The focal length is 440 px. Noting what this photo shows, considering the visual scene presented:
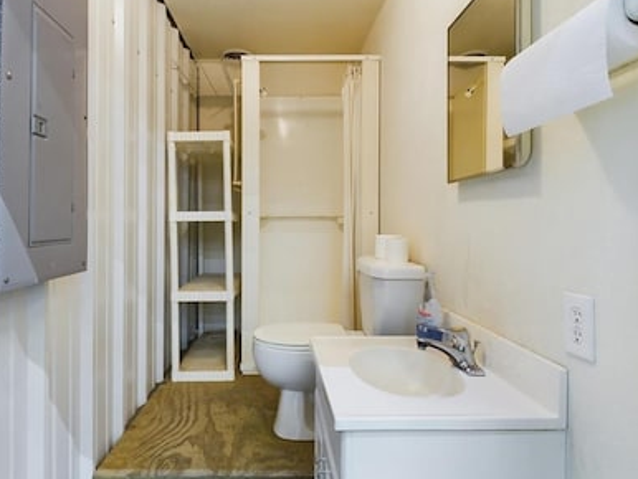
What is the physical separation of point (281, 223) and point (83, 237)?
5.83 ft

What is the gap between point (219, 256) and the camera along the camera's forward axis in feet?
11.8

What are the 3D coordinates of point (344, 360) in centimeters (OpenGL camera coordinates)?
(7, -36, -137)

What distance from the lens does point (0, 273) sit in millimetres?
831

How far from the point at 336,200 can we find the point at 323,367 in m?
1.82

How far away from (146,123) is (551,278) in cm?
189

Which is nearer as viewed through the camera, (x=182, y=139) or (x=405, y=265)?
(x=405, y=265)

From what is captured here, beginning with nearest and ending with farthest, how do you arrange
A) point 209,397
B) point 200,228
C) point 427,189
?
point 427,189 → point 209,397 → point 200,228

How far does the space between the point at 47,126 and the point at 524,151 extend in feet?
3.78

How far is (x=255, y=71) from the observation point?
8.58ft

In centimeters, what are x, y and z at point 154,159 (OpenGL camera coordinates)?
(-91, 44, -232)

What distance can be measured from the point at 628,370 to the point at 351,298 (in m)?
1.98

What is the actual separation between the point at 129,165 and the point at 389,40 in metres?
1.52

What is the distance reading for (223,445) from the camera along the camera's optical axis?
1793 mm

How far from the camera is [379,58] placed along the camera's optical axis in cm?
259

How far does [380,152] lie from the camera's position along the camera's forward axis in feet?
8.65

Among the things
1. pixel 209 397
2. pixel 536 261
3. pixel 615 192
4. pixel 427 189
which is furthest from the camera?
pixel 209 397

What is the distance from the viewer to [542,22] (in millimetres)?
1054

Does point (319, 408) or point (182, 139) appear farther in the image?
point (182, 139)

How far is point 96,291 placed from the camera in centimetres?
156

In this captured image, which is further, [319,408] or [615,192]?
[319,408]

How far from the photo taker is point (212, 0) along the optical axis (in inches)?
94.9

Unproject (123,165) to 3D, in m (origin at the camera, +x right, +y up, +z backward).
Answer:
(-0.84, 0.32, -1.79)
